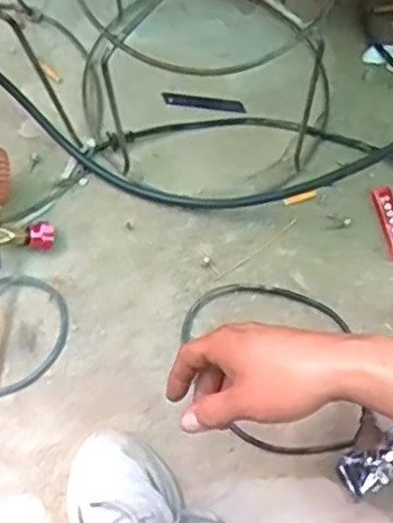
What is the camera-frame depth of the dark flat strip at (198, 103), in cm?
82.7
